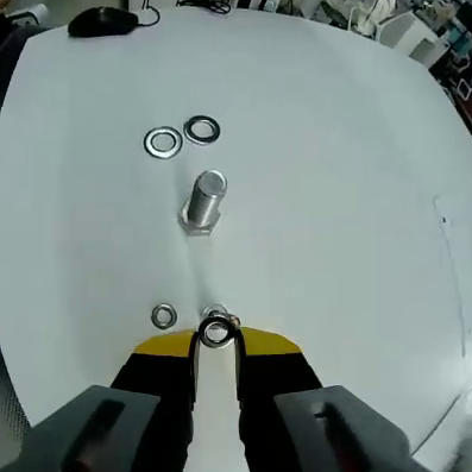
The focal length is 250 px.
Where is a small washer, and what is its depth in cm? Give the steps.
Location: (162, 155)
Edges: (144, 143), (182, 143)
Span in pixels = 182 − 144 = 38 px
True span ≈ 3.5 cm
Distance from the camera = focal length × true span ÷ span in pixels = 250 × 3.5 ÷ 38 = 23.0 cm
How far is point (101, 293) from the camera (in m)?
0.17
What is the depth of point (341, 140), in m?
0.27
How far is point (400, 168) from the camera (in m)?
0.28
